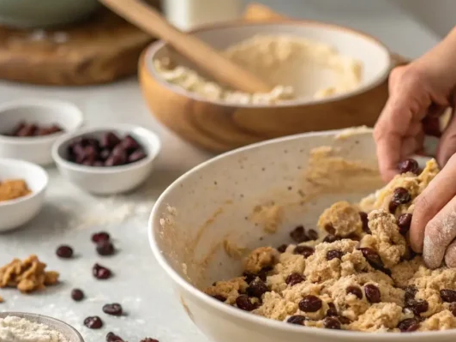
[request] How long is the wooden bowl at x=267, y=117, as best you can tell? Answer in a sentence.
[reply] A ruler laid along the wooden bowl at x=267, y=117 would read about 0.21 meters.
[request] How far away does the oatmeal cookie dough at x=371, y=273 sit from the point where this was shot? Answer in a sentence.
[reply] From where the picture was taken, the oatmeal cookie dough at x=371, y=273 is about 0.88 meters away.
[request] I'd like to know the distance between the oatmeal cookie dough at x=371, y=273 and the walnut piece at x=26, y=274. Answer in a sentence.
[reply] The straight-line distance between the oatmeal cookie dough at x=371, y=273 and the walnut piece at x=26, y=274 is 0.26 meters.
